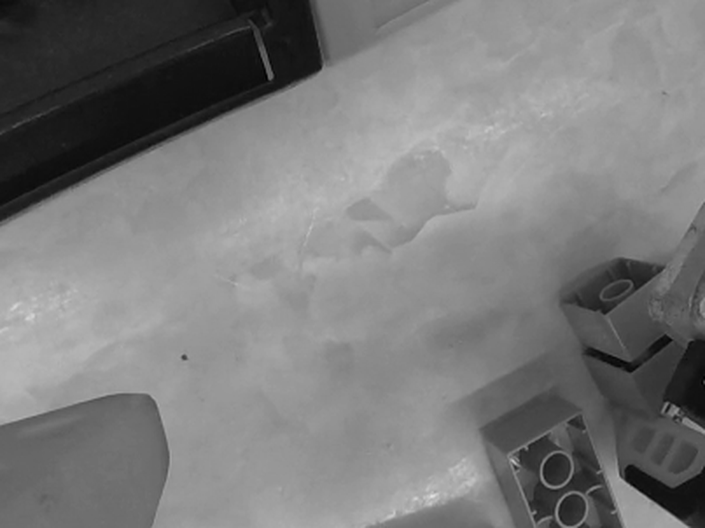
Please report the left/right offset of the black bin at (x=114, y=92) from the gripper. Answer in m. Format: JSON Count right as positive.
{"right_m": -0.084}
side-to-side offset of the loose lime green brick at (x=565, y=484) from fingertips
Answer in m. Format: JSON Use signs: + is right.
{"right_m": 0.038}
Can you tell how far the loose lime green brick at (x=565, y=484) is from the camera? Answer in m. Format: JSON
{"answer_m": 0.237}
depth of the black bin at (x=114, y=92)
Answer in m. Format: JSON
{"answer_m": 0.167}
